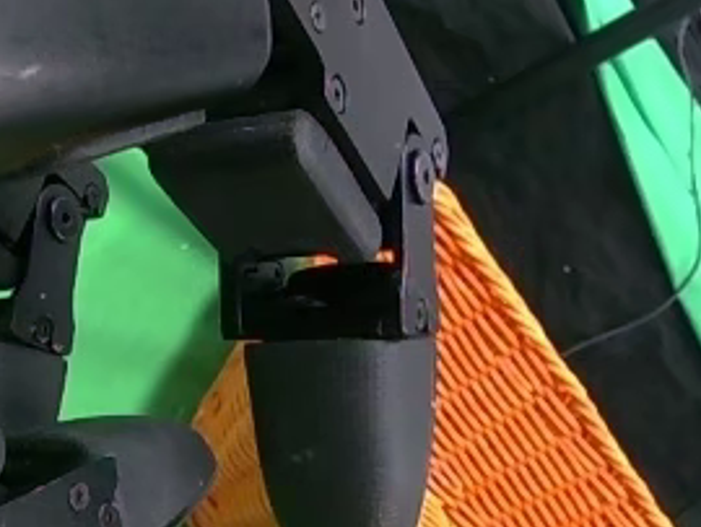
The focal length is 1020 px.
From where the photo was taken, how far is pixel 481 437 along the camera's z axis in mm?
466

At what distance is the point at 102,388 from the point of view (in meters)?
0.334

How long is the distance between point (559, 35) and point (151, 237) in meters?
0.479

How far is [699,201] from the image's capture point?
90.3 cm

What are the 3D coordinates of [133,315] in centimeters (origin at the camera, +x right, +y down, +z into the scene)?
(-7.8, 1.9, 36.2)

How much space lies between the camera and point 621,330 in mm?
876

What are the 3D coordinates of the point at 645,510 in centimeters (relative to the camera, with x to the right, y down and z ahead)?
(13.8, 11.6, 47.8)

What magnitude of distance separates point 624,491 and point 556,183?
1.298ft

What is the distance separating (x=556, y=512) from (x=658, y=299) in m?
0.420

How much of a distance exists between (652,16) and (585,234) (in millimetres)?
183

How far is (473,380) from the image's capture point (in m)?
0.460

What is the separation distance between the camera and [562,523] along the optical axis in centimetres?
47.7

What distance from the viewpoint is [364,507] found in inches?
5.86

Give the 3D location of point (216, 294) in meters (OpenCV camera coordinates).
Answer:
(-0.054, 0.013, 0.408)

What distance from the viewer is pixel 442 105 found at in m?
0.827

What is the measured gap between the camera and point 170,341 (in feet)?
1.224
